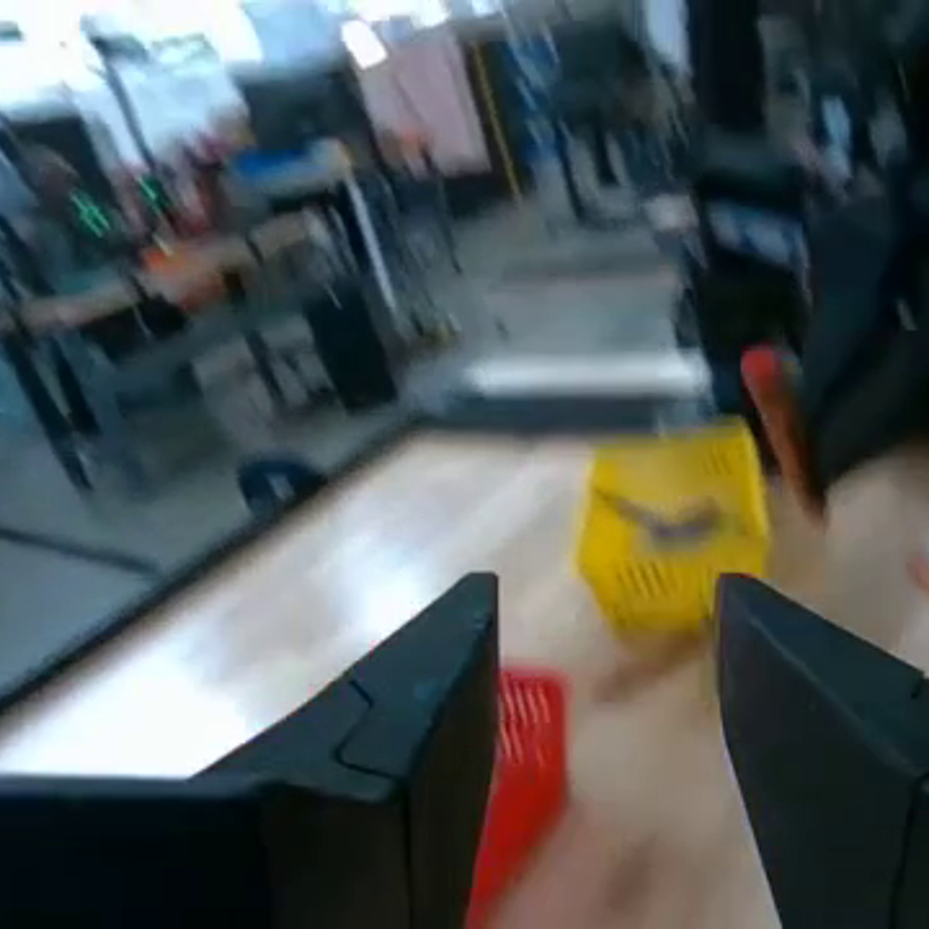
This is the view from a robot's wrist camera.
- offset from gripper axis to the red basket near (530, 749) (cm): 1.5 left; 18.4 down
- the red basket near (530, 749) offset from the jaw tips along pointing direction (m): 0.205
